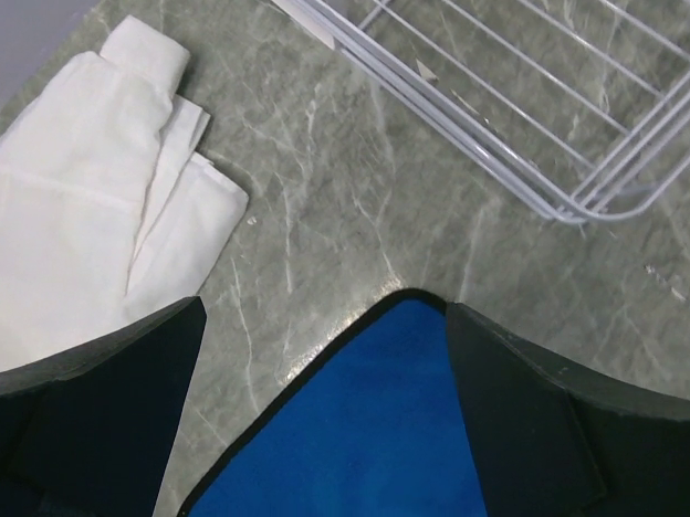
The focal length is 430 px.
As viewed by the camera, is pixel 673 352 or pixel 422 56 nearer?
pixel 673 352

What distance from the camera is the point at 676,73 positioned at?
11.49 inches

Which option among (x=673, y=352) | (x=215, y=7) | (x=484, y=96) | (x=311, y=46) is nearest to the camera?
(x=673, y=352)

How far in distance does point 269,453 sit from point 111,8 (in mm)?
423

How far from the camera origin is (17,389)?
0.070 m

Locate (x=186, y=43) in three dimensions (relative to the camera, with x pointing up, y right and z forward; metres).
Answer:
(0.191, -0.141, 0.379)

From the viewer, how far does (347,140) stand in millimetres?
338

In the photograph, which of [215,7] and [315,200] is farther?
[215,7]

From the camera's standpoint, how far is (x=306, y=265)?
1.099 feet

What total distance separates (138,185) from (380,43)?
22.5 cm

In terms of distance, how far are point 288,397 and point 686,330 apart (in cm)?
27.2

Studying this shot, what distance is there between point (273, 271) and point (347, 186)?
0.289ft

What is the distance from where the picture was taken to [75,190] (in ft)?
1.168

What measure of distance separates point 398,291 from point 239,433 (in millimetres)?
166

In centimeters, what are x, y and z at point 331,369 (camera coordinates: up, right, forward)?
(-8.2, -1.0, 31.9)

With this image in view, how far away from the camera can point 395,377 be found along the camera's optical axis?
0.307 metres

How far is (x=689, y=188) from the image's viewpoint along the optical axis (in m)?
0.283

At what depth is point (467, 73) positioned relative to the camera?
32.3 centimetres

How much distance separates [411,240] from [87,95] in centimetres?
28.6

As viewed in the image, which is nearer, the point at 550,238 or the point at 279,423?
the point at 550,238

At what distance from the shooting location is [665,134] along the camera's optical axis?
11.40 inches

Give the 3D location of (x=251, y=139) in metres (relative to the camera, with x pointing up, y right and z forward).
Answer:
(0.098, -0.077, 0.356)

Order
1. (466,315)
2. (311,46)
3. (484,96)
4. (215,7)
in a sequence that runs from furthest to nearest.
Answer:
(215,7)
(311,46)
(484,96)
(466,315)
